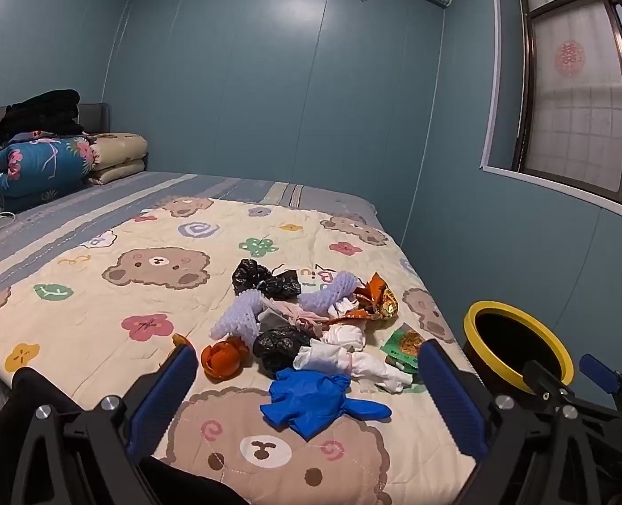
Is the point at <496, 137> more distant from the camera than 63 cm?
yep

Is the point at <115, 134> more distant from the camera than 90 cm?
yep

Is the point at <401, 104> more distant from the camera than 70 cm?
yep

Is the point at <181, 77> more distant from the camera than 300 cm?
nope

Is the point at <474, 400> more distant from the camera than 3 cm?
yep

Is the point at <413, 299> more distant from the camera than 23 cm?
yep

